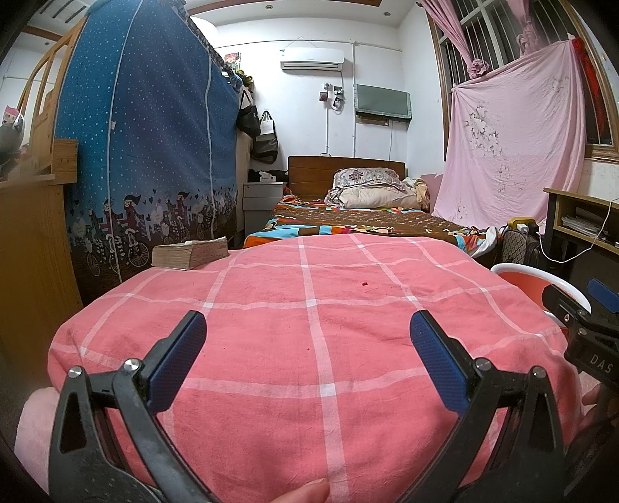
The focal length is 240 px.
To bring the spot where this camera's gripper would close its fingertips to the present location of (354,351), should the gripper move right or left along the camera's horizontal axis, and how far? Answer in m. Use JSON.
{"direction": "right", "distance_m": 0.036}

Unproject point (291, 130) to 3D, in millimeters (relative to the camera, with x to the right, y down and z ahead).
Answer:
(-164, -1394, 2629)

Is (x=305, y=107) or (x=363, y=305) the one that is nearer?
(x=363, y=305)

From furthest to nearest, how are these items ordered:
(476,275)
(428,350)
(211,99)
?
(211,99) → (476,275) → (428,350)

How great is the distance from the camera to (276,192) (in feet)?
7.746

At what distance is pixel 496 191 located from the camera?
3.909ft

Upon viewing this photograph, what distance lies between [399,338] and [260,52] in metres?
3.452

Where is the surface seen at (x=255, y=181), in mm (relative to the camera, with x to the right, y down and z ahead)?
(-549, -710, 2494)

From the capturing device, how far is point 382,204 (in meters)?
2.175

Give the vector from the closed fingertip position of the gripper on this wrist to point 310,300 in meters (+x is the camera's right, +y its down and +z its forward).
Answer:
(0.005, 0.018, 0.102)

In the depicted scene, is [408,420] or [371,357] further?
[371,357]

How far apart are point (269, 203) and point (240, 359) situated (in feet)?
7.529

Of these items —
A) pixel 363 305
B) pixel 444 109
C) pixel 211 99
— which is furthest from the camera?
pixel 444 109

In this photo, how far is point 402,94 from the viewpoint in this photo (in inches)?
94.18

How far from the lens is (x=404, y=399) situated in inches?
4.45

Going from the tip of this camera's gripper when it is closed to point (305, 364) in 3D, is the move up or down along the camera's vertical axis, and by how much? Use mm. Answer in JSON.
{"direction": "down", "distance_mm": 46}

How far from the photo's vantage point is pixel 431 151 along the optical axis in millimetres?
2078

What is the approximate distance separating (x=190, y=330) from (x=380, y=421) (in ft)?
0.369

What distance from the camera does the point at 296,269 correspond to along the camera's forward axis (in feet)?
1.025

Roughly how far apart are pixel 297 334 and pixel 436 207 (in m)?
2.157

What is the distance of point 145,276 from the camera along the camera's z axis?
0.939 ft

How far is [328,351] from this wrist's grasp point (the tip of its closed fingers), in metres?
0.056

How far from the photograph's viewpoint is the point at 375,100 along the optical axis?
2.438m

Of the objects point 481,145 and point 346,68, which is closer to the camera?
point 481,145

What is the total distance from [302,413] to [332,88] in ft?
10.346

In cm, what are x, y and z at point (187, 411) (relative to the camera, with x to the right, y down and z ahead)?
(-7.2, 10.0, 10.6)

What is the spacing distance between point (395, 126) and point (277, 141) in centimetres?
150.5
